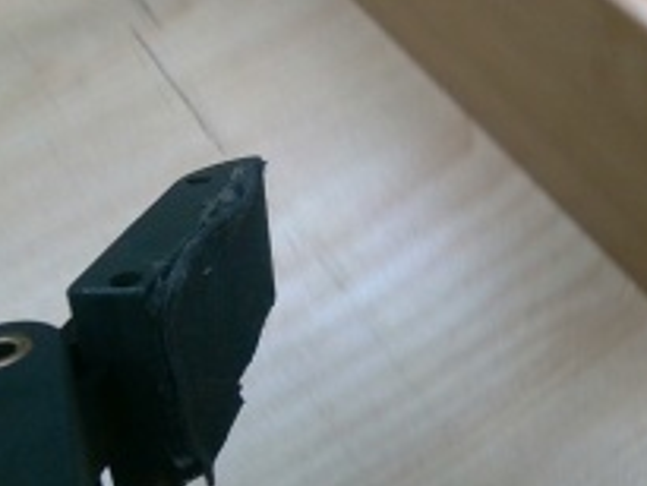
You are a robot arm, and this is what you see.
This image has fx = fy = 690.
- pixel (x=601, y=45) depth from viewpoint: 13.7 centimetres.
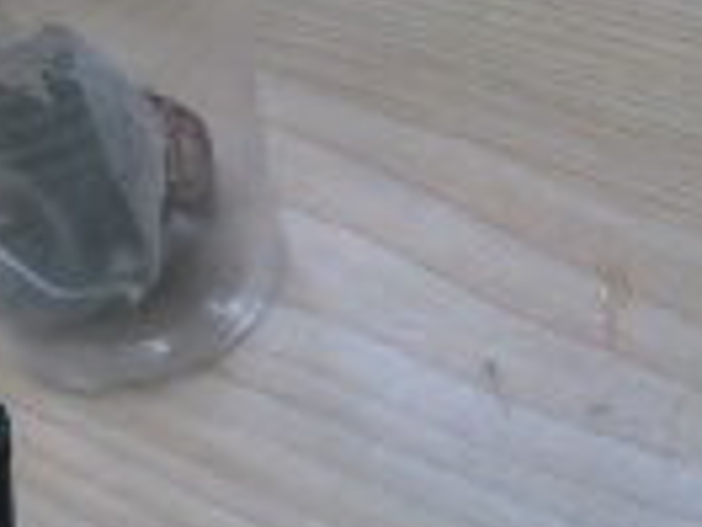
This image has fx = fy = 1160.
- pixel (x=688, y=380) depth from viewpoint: 16.1 centimetres.
